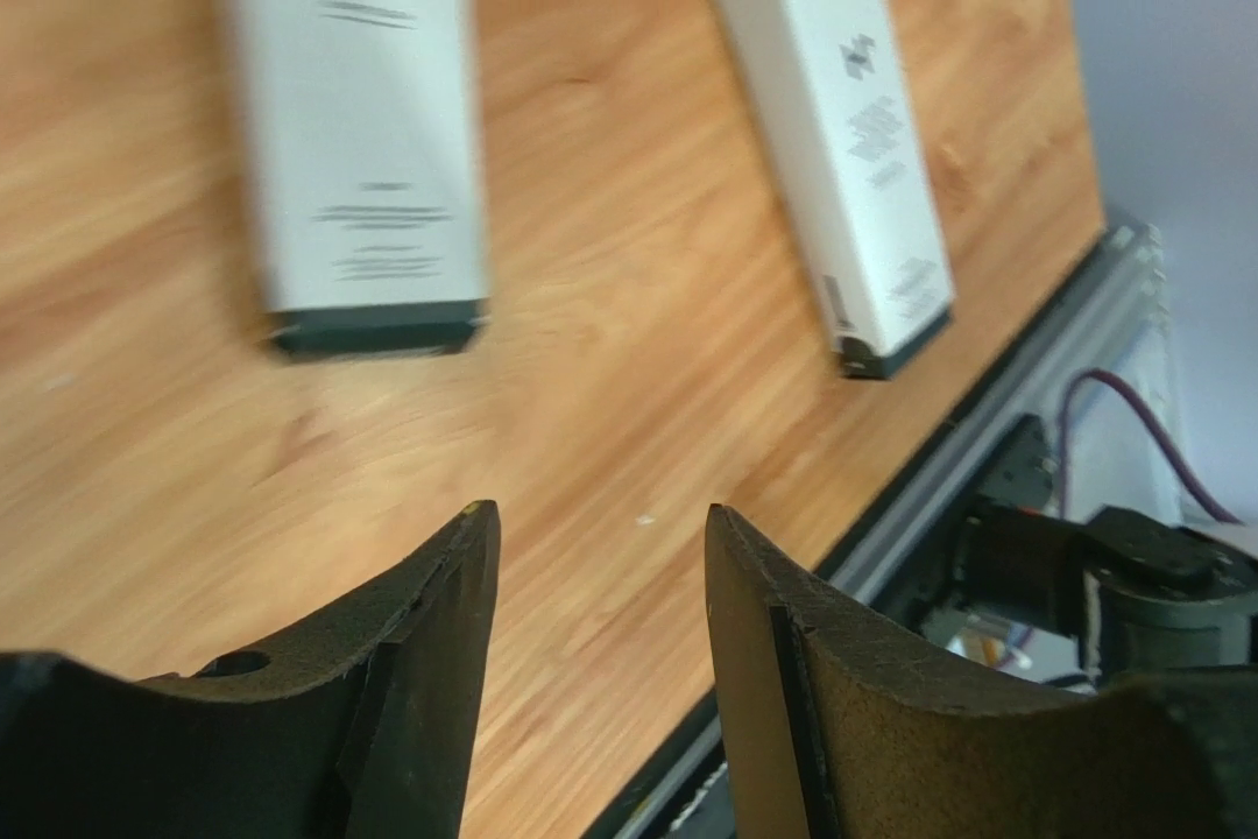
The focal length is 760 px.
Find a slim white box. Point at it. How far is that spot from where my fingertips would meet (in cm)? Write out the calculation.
Where the fingertips would meet: pixel (602, 523), depth ≈ 14.9 cm
Slim white box: pixel (814, 44), depth ≈ 28.2 cm
Forward = object depth − fingertip depth = 28.2 − 14.9 = 13.3 cm
Right of the fingertips ≈ 7.9 cm
Down from the fingertips ≈ -16.2 cm
Distance = √(forward² + right² + down²) = √(13.3² + 7.9² + (-16.2)²) = 22.4 cm
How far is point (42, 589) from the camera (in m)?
0.19
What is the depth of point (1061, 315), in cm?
49.8
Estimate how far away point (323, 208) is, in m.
0.19
